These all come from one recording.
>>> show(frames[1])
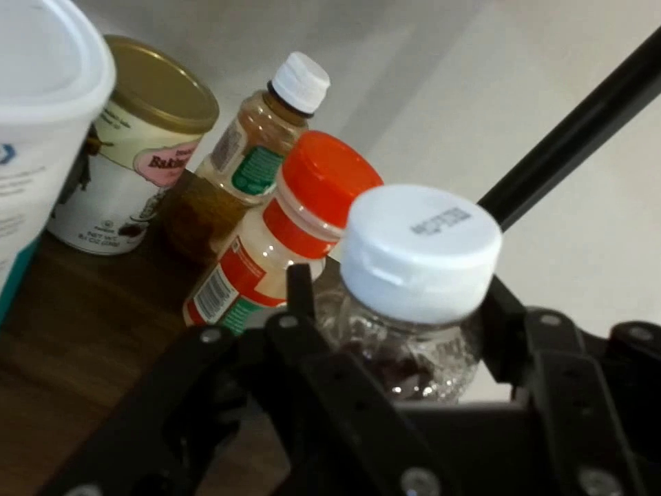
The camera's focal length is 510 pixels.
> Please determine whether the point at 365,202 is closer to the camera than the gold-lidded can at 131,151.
Yes.
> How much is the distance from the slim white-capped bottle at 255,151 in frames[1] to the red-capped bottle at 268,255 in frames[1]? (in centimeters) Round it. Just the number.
7
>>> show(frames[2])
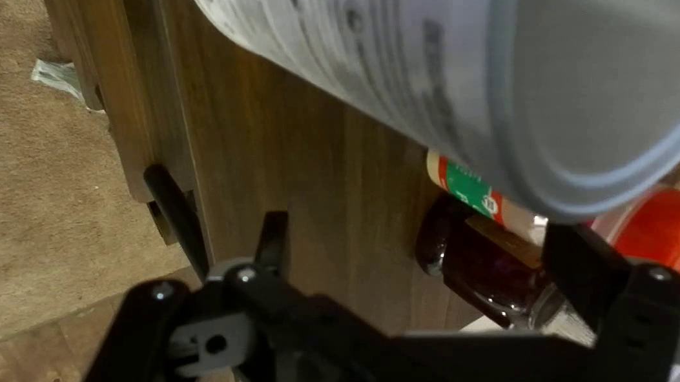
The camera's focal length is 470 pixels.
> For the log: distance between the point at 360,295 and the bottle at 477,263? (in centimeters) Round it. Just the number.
8
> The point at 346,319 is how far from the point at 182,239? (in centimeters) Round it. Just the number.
40
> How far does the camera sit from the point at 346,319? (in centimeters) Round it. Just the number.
9
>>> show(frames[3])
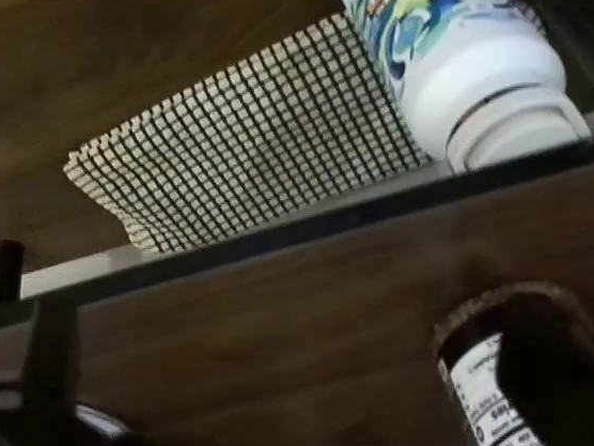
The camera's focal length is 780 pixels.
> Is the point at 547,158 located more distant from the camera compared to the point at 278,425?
No.
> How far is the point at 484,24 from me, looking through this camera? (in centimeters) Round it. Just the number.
42
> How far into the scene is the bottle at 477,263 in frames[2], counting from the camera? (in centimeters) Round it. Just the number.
27
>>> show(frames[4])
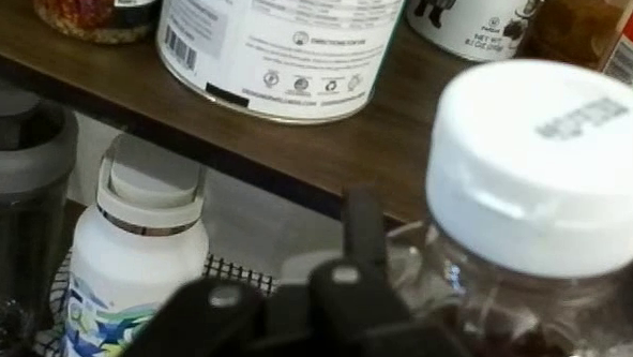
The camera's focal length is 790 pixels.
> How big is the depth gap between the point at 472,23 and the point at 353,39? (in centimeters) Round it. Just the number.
10
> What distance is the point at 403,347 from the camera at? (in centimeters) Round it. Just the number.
10
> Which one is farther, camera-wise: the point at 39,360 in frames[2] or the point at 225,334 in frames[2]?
point at 39,360 in frames[2]
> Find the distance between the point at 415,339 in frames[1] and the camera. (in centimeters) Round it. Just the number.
14
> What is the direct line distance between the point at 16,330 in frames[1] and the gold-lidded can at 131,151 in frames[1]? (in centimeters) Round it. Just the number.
10
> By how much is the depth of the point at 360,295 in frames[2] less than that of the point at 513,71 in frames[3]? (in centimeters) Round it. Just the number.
9
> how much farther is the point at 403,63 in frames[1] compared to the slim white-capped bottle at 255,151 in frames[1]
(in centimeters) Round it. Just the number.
18
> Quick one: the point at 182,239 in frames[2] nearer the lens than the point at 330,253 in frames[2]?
No.
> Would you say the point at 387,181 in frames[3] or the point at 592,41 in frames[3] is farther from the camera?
point at 387,181 in frames[3]
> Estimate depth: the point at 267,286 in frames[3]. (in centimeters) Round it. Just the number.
26
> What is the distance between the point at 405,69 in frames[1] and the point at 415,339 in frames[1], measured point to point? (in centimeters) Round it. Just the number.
38
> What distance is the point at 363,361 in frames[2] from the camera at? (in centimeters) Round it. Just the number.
8
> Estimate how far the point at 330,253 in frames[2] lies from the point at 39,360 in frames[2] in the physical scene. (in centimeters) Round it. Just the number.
161
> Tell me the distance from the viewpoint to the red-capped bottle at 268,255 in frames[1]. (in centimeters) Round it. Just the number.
25
